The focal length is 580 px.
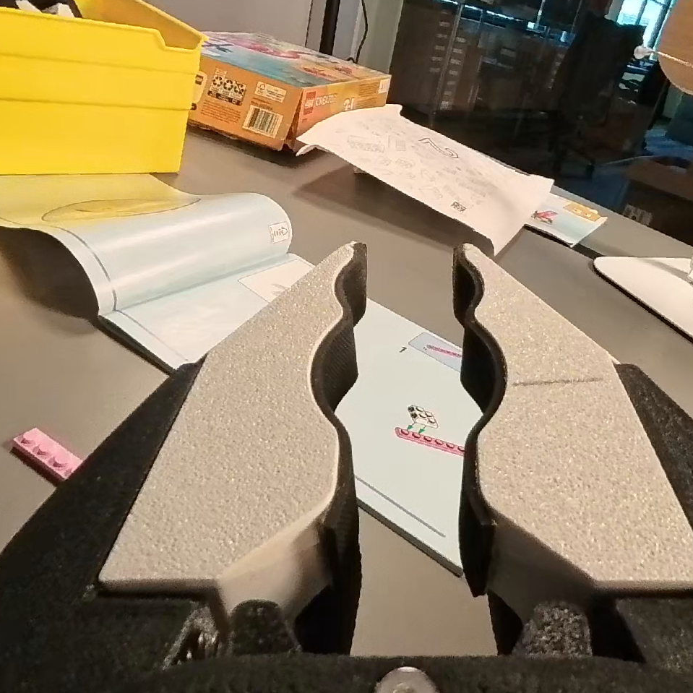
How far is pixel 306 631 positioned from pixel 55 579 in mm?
123

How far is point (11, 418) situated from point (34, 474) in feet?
0.101

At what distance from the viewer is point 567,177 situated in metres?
3.691

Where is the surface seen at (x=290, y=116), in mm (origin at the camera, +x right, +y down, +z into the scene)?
(-47, -207, 514)

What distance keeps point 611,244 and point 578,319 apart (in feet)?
0.627

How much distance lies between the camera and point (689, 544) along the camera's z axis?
0.065 meters

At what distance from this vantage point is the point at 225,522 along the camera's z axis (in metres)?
0.074

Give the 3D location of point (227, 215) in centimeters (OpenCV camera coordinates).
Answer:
(-6.5, -7.6, 33.7)

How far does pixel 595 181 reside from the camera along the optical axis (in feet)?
11.971

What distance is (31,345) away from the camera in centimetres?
26.2

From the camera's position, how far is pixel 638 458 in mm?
75

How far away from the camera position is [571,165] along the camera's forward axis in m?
3.835

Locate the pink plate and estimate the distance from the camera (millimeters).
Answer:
(47, 449), 213 millimeters

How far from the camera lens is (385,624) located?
18.2 cm
